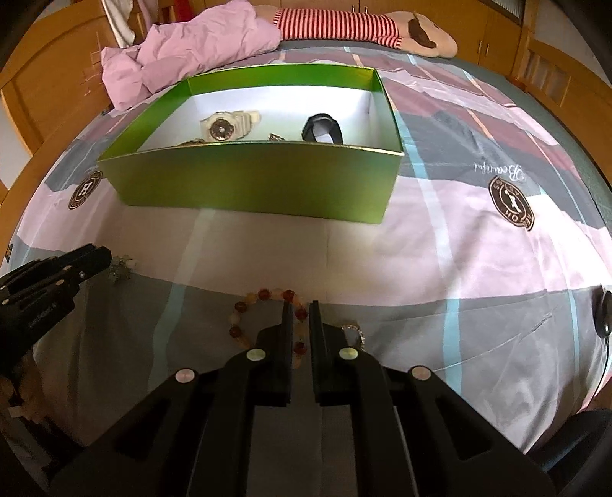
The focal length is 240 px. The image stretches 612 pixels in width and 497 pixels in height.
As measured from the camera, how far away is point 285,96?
0.279 meters

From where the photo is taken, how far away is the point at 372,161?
0.135 m

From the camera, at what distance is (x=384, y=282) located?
0.532 feet

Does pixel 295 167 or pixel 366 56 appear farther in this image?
pixel 366 56

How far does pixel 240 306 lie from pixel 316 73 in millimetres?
291

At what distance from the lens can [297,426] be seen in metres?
0.114

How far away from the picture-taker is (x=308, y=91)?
0.271 meters

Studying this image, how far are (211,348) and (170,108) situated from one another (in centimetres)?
31.1

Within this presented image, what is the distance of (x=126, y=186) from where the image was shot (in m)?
0.188

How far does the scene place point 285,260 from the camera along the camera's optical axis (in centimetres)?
17.6

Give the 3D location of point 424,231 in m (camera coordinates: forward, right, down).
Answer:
(0.183, 0.105, -0.015)

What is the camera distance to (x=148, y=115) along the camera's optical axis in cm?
21.3

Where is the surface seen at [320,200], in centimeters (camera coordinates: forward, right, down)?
(17.5, 1.4, -3.6)

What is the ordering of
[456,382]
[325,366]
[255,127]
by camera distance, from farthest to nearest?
[255,127]
[456,382]
[325,366]

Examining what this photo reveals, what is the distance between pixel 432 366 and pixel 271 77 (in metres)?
0.364

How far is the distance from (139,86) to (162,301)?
59.4 centimetres

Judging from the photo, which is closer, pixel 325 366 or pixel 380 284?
pixel 325 366
